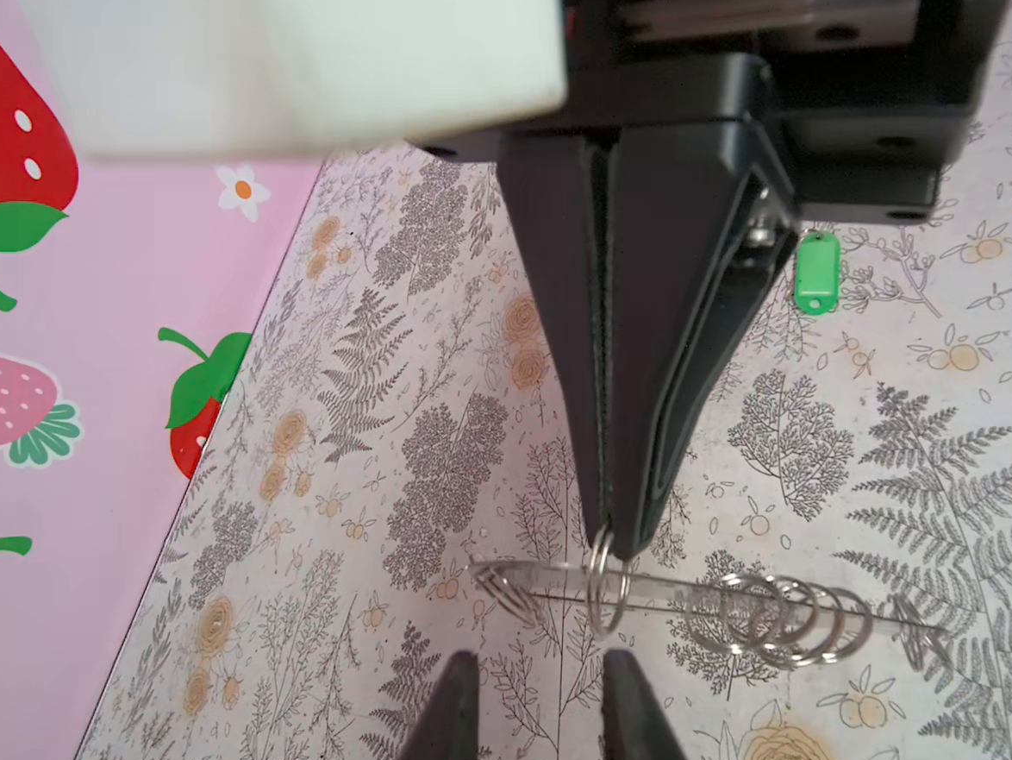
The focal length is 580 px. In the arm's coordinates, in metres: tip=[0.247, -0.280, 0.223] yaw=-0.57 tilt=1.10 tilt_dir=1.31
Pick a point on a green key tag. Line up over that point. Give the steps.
Green key tag: pixel (823, 303)
Going straight down, the gripper lands at: (794, 708)
Offset right in the image ≈ 0.056 m
Offset up in the image ≈ 0.179 m
Image right, in the arm's axes = (cos(yaw), sin(yaw)) = (cos(-0.57), sin(-0.57)) = (0.842, -0.540)
Image up, in the arm's axes = (-sin(yaw), cos(yaw)) = (0.540, 0.842)
Move = offset right * image right + offset up * image up = 0.056 * (0.842, -0.540) + 0.179 * (0.540, 0.842) = (0.144, 0.120) m
Target = tip + move = (0.247, -0.280) + (0.144, 0.120) = (0.391, -0.160) m
Distance to move = sqrt(0.144^2 + 0.120^2) = 0.187 m
Lined up before the move (within 0.02 m)? 0.187 >= 0.02, so no
